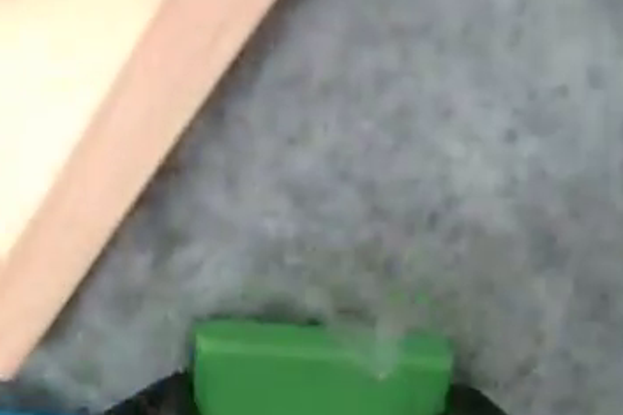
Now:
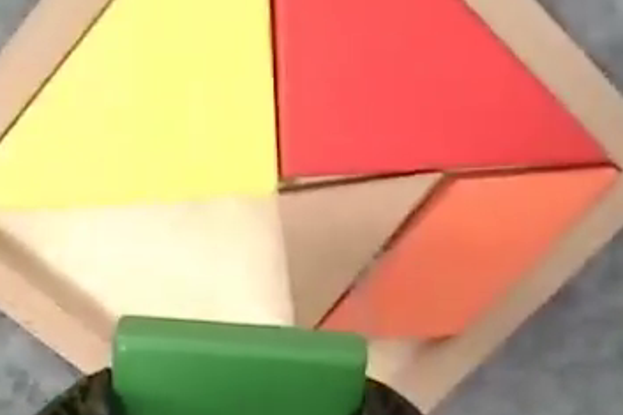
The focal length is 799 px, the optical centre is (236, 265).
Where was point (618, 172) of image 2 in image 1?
out of view
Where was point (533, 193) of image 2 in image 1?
out of view
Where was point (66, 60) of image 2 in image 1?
out of view
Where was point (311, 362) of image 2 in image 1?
moved
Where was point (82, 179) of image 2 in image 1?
out of view
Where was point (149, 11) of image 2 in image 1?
out of view
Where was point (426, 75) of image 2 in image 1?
out of view
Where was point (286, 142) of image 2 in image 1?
out of view
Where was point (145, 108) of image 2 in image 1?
out of view
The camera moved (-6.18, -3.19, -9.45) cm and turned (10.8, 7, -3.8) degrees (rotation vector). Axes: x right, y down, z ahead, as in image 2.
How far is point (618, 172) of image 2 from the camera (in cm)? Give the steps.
Match in image 1: out of view, so can't triangulate
Estimated depth ≈ 17.2 cm
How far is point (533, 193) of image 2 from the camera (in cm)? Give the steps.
Match in image 1: out of view, so can't triangulate
Estimated depth ≈ 17.0 cm
